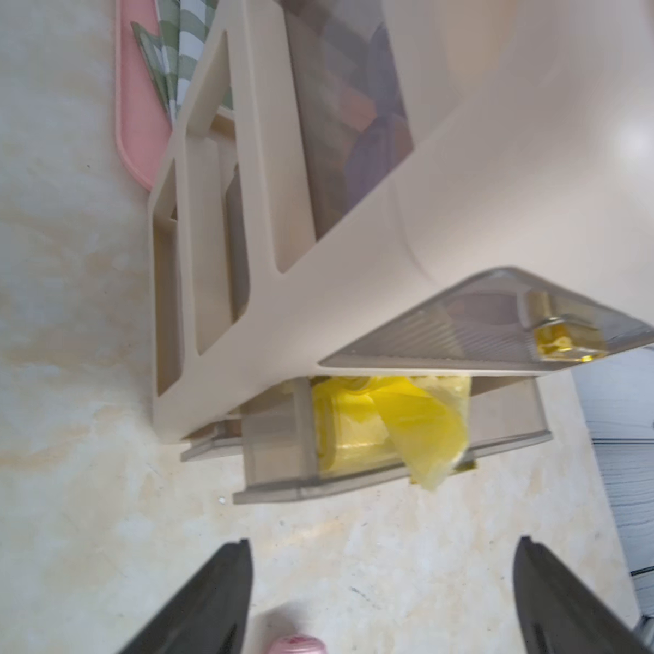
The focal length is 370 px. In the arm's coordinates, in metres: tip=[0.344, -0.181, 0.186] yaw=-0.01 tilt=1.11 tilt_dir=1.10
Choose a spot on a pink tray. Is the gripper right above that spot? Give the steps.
Pink tray: pixel (143, 128)
Where the gripper would land: (172, 547)
Gap right in the picture ≈ -0.081 m
Gap up in the picture ≈ 0.251 m
Picture right, in the arm's axes = (cos(yaw), sin(yaw)) = (cos(-0.01), sin(-0.01)) = (1.000, -0.010)
Picture up, in the arm's axes = (-sin(yaw), cos(yaw)) = (0.010, 1.000)
Move = gap right × picture right + gap up × picture up = -0.081 × (1.000, -0.010) + 0.251 × (0.010, 1.000) = (-0.078, 0.252) m
Goal = tip + move = (0.344, -0.181) + (-0.078, 0.252) = (0.266, 0.071) m
Length of the move = √((-0.078)² + 0.252²) = 0.264 m
Lined up (within 0.02 m)? 0.264 ≥ 0.02, so no
